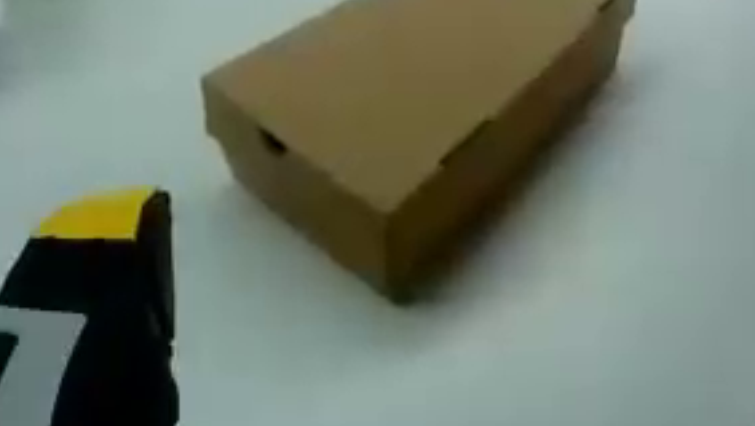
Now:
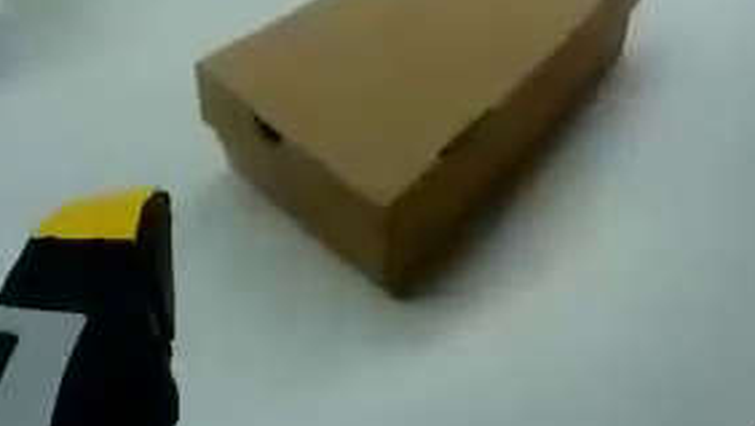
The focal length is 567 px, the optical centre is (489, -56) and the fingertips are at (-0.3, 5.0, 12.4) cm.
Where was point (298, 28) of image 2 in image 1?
[300, 42]
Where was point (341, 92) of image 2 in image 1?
[343, 105]
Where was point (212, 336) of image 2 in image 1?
[213, 337]
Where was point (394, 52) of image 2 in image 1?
[394, 66]
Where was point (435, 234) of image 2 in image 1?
[434, 242]
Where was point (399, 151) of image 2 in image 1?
[399, 160]
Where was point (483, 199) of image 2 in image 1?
[480, 209]
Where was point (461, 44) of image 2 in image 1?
[459, 58]
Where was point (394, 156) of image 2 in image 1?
[395, 166]
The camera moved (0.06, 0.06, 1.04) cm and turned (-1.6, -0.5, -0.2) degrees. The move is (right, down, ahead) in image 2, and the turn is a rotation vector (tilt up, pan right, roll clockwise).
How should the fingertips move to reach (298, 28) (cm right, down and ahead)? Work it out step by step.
In image 1: (300, 42)
Lens distortion: small
Without the rotation = (300, 42) rotated by (1.6, 0.5, 0.2) degrees = (306, 25)
Shift in x = 306 - 298 = 8 px, too small to triangulate
Depth: about 33.3 cm
Right of the camera: about -11.8 cm
Down from the camera: about 5.1 cm
Offset = (right, down, depth) - fingertips = (-11.8, 5.1, 33.3) - (-0.3, 5.0, 12.4) = (-11.5, 0.1, 20.9) cm
If I closed now, would that point be between the fingertips? no
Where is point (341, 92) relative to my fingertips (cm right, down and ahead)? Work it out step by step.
In image 1: (343, 105)
Lens distortion: small
Without the rotation = (343, 105) rotated by (1.6, 0.5, 0.2) degrees = (349, 87)
Shift in x = 349 - 341 = 8 px, too small to triangulate
Depth: about 28.3 cm
Right of the camera: about -7.8 cm
Down from the camera: about 7.7 cm
Offset = (right, down, depth) - fingertips = (-7.8, 7.7, 28.3) - (-0.3, 5.0, 12.4) = (-7.5, 2.7, 15.9) cm
If I closed now, would that point be between the fingertips? no
